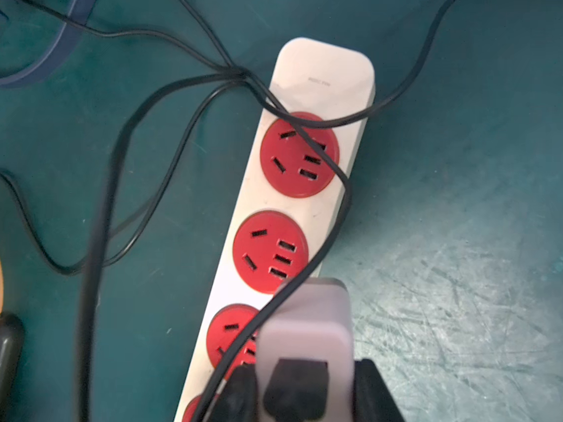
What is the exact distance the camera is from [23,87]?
0.231 meters

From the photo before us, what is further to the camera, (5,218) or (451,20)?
(5,218)

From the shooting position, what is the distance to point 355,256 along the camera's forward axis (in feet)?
0.598

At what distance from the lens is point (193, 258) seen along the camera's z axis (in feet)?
0.679

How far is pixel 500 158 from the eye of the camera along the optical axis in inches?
6.32

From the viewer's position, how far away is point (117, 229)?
220mm

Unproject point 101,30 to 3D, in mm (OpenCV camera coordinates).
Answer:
(-114, -108, 212)

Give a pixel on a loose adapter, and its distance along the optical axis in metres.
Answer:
(305, 329), 0.079 metres

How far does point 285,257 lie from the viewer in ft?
0.523

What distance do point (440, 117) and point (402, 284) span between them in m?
0.083

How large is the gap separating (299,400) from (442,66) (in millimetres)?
160

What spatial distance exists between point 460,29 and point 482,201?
0.264 ft

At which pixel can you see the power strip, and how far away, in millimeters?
[322,71], 152 millimeters

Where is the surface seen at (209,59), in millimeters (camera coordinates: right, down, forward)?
(-42, -84, 195)

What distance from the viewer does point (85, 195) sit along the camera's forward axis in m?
0.224

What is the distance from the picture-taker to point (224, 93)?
0.194 m

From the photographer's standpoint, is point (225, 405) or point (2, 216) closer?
point (225, 405)

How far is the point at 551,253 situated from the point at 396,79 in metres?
0.110

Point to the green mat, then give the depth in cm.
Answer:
[538,277], 16.1 cm
